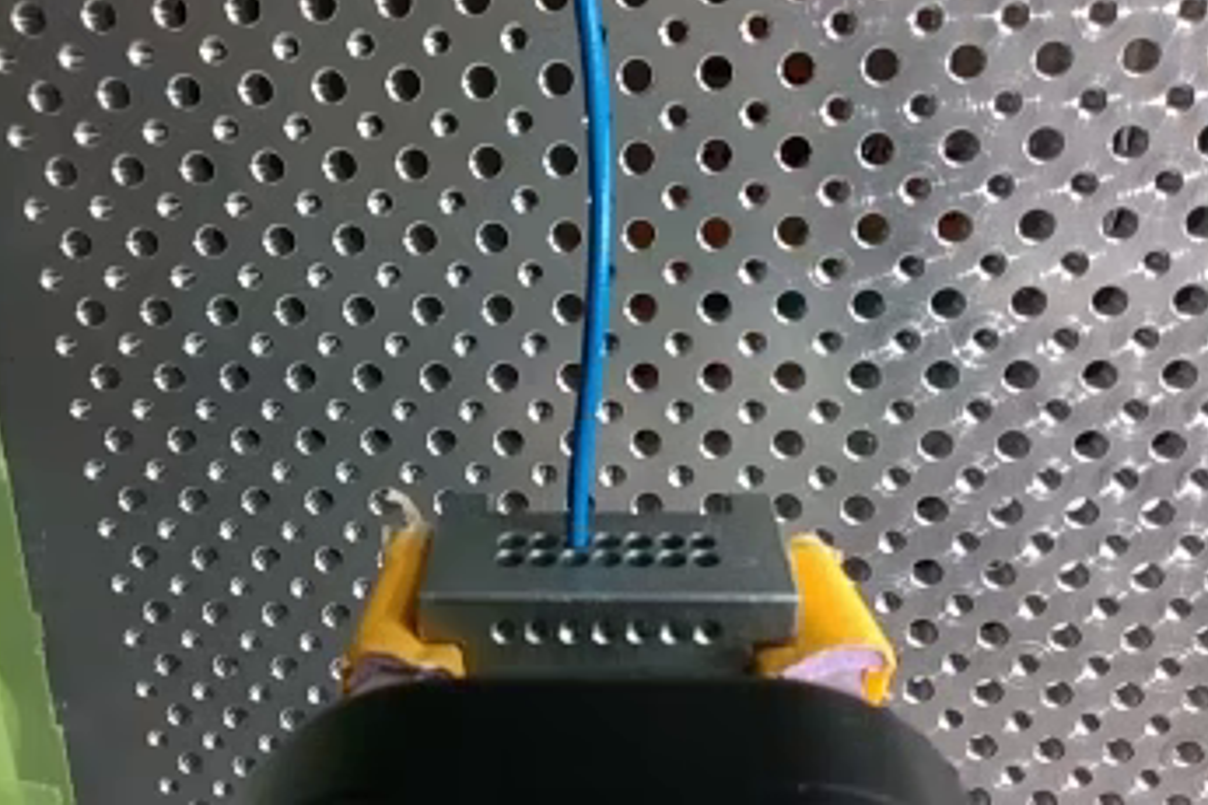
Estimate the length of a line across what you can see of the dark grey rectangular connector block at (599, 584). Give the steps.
Physical size: about 4.2 cm
Edge pixels: (425, 584), (793, 584)
Size in pixels = 793 - 425 = 368 px
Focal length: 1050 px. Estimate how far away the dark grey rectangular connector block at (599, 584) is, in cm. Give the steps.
Depth = focal length * physical size / size in pixels = 1050 * 4.2 / 368 = 12.0 cm
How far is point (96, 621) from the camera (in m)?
0.35
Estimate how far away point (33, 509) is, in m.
0.34
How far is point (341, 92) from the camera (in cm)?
28.1
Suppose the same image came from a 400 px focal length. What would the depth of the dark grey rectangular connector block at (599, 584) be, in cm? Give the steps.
Depth = focal length * physical size / size in pixels = 400 * 4.2 / 368 = 4.6 cm
